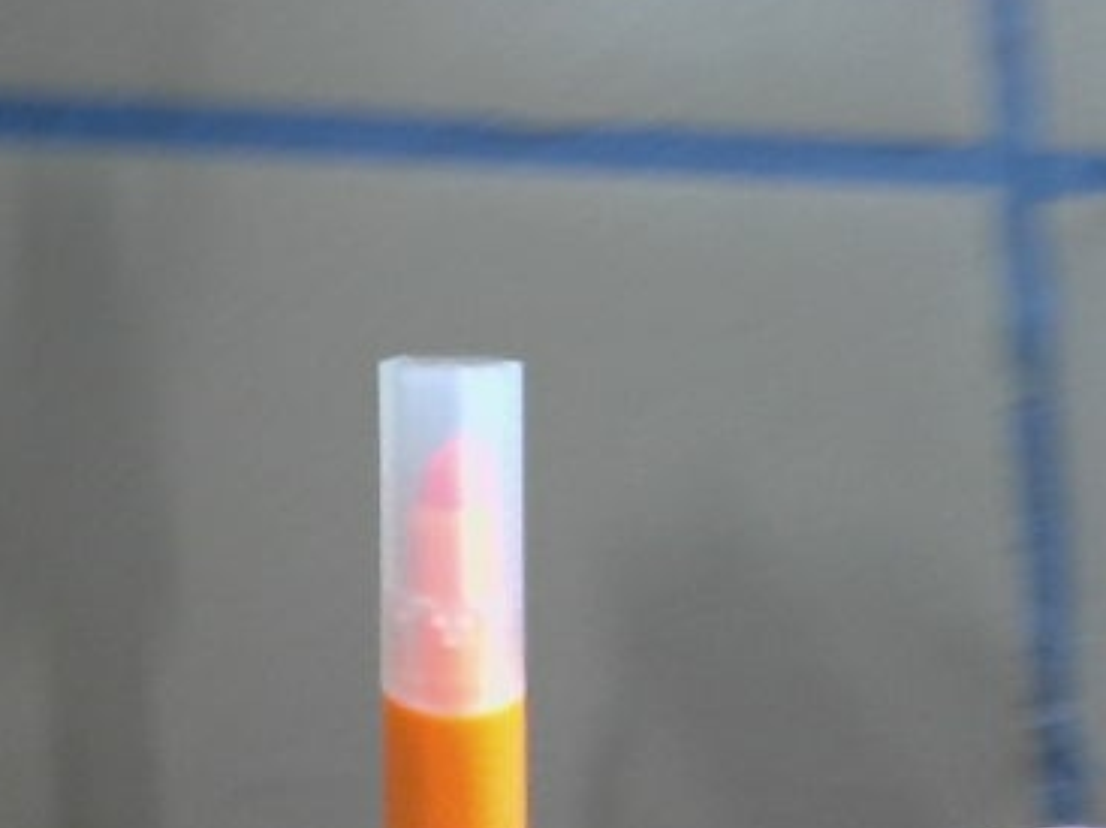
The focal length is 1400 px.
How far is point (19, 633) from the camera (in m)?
0.24
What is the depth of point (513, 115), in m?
0.28
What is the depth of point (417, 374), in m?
0.15
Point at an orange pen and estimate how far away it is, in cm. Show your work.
Position in the image: (450, 410)
Edge pixels: (384, 640), (523, 639)
Size in pixels = sqrt((523 - 384)**2 + (640 - 639)**2) = 139 px
Real size ~ 1.5 cm
Depth = focal length * real size / size in pixels = 1400 * 1.5 / 139 = 15.1 cm
